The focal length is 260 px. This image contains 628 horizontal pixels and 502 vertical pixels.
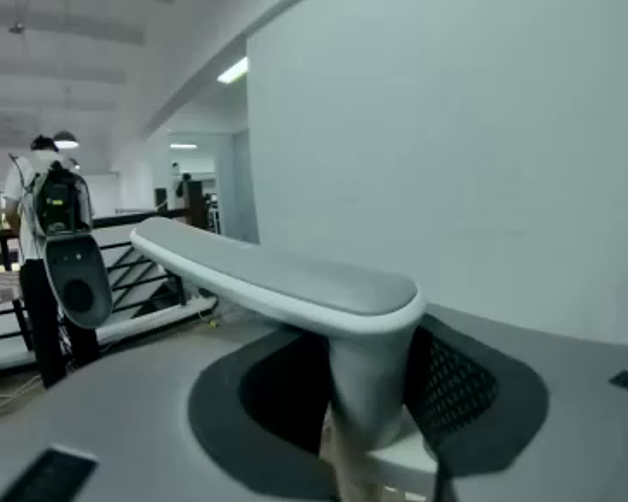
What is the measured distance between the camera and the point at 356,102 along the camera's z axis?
2.812ft

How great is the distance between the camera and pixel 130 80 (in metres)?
3.67

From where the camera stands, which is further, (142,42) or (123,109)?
(123,109)

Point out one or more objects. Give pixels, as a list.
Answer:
- flat grey dustpan handle (282, 280)

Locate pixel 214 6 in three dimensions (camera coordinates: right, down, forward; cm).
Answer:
(-82.1, -169.1, 133.3)

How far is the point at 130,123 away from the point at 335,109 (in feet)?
15.12

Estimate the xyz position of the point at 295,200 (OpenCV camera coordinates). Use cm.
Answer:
(-8.9, -23.3, 122.7)

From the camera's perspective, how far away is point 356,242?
3.418ft

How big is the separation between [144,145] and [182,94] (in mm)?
3214

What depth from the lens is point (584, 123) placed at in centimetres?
40.0

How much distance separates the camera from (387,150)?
832 mm

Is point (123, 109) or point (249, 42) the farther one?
point (123, 109)

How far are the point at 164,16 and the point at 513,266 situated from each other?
13.001 ft

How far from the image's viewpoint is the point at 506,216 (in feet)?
2.07

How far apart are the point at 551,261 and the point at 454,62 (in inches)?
26.51

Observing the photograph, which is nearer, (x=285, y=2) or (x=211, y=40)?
(x=285, y=2)

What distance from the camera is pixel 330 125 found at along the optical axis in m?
0.97

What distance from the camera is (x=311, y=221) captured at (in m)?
1.19
